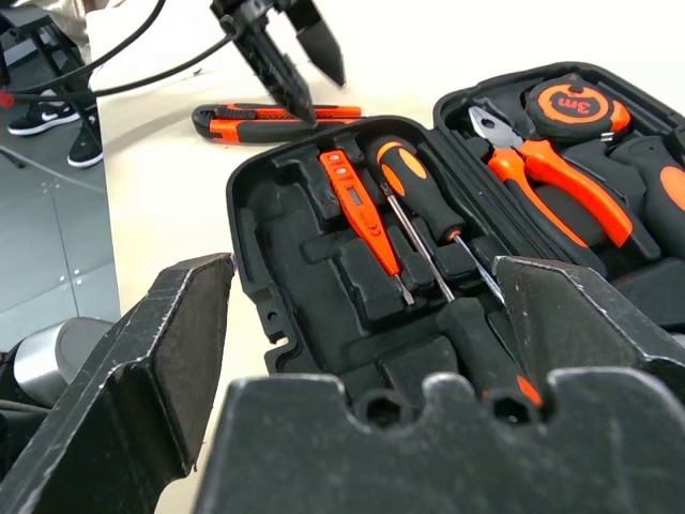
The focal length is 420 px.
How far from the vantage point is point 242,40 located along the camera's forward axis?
0.27m

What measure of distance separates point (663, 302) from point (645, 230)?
45 millimetres

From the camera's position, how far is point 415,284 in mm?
219

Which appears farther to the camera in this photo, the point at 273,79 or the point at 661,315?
the point at 273,79

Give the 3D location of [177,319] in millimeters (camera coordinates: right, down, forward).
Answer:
(-25, 10, 66)

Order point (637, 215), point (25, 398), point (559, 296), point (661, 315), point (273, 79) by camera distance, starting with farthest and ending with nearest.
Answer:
1. point (25, 398)
2. point (273, 79)
3. point (637, 215)
4. point (661, 315)
5. point (559, 296)

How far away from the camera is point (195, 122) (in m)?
0.34

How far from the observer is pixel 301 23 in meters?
0.30

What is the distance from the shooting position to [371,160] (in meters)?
0.29

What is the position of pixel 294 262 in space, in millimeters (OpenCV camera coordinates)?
(-25, 5, 252)

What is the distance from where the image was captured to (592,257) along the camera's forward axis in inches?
8.39

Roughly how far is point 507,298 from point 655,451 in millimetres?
55

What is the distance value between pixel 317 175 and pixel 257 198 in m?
0.04

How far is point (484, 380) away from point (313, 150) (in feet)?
0.59

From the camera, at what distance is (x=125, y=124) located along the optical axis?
36.6cm

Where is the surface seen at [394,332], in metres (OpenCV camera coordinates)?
(0.029, 0.040, 0.218)

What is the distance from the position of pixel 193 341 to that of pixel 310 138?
23.0 centimetres

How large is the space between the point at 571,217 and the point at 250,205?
19.2cm

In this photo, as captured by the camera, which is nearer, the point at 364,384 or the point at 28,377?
the point at 364,384

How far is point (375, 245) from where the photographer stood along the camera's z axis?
23.6 cm

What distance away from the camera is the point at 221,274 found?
0.09m

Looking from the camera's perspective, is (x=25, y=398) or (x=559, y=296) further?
(x=25, y=398)

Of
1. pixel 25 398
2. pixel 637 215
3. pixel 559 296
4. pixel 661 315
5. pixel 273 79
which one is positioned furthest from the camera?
pixel 25 398
